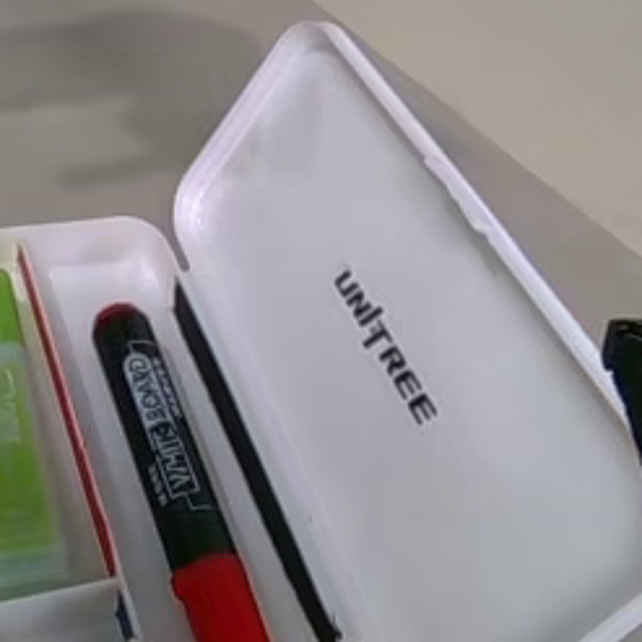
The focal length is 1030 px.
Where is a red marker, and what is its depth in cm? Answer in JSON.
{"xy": [211, 583], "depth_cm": 25.8}
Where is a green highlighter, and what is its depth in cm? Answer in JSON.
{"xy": [16, 539], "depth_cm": 27.4}
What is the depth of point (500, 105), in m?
0.499
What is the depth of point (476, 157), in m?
0.460
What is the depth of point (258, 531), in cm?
28.9
